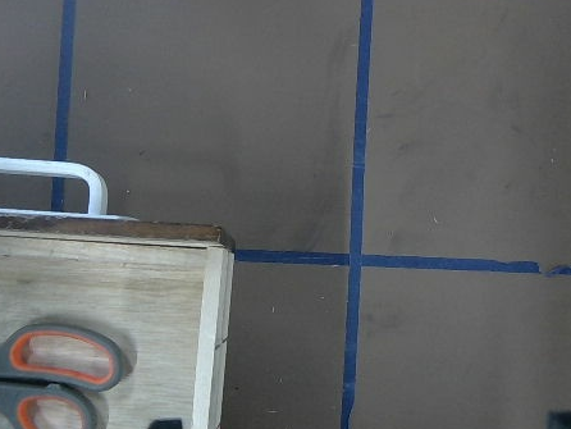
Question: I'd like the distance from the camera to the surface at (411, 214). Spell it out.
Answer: forty-nine centimetres

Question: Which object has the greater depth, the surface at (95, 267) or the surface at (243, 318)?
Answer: the surface at (243, 318)

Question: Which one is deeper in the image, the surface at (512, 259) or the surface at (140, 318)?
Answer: the surface at (512, 259)

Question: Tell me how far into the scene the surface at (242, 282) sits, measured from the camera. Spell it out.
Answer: fifty centimetres

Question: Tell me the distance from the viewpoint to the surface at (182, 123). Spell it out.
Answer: fifty centimetres

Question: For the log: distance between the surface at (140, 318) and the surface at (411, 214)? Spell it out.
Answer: twenty-three centimetres

